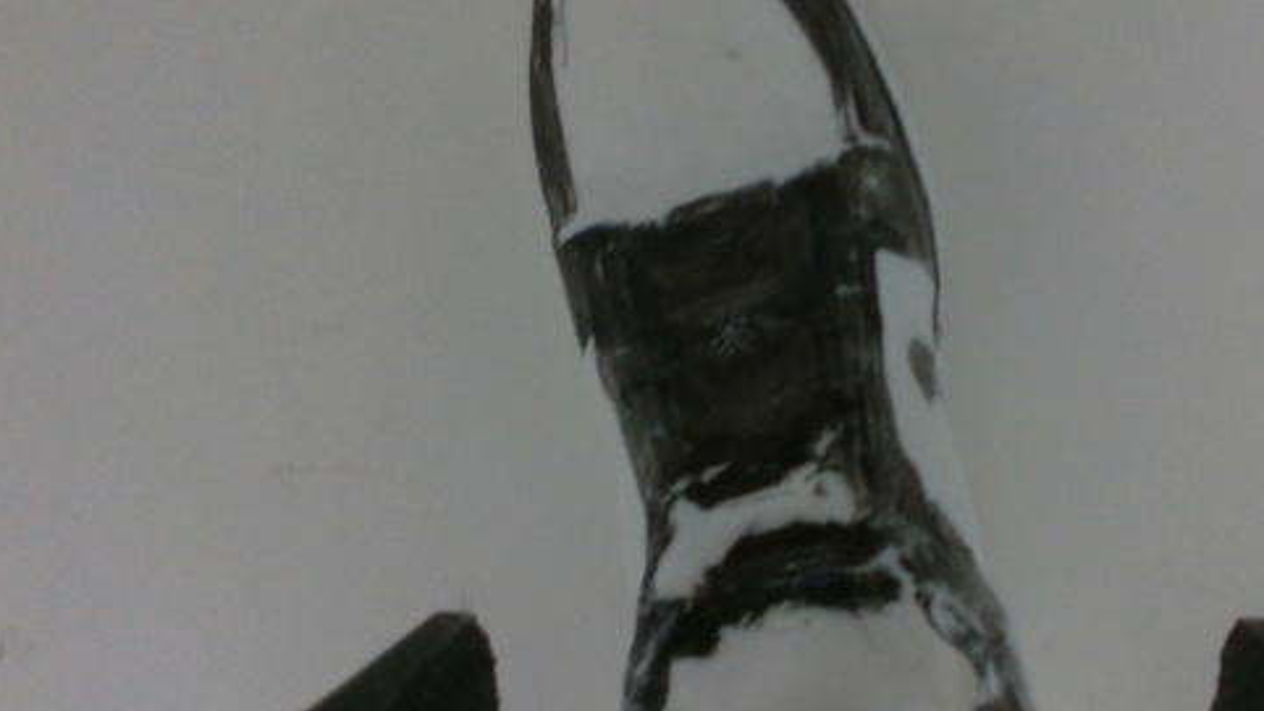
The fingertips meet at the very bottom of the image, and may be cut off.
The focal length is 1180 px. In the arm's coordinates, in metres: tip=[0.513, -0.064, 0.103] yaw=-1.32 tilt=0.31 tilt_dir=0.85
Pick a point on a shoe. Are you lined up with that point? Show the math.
Shoe: at (772, 415)
Going straight down, the gripper lands at: (875, 631)
Gap right in the picture ≈ -0.016 m
Gap up in the picture ≈ 0.024 m
Picture right, in the arm's axes = (cos(yaw), sin(yaw)) = (cos(-1.32), sin(-1.32)) = (0.248, -0.969)
Picture up, in the arm's axes = (-sin(yaw), cos(yaw)) = (0.969, 0.248)
Move = gap right × picture right + gap up × picture up = -0.016 × (0.248, -0.969) + 0.024 × (0.969, 0.248) = (0.019, 0.021) m
Goal = tip + move = (0.513, -0.064) + (0.019, 0.021) = (0.532, -0.043) m
Length of the move = √(0.019² + 0.021²) = 0.028 m
Lined up (within 0.02 m)? 0.028 ≥ 0.02, so no
